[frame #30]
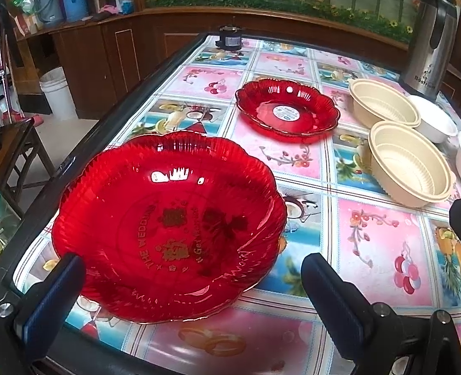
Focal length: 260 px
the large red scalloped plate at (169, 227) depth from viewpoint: 24.5 centimeters
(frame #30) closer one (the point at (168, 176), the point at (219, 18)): the point at (168, 176)
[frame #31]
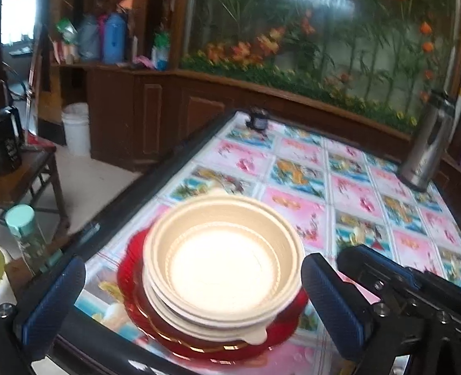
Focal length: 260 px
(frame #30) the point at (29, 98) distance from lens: 156.6 centimeters
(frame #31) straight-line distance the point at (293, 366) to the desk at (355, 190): 44.9 centimeters
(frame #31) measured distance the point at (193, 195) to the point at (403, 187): 61.0 centimeters
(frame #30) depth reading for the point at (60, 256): 16.7 centimeters
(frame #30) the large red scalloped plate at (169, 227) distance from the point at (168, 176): 6.3 centimeters
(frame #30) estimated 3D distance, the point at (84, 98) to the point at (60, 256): 171.4 centimeters
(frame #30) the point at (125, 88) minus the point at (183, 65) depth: 94.8 centimeters
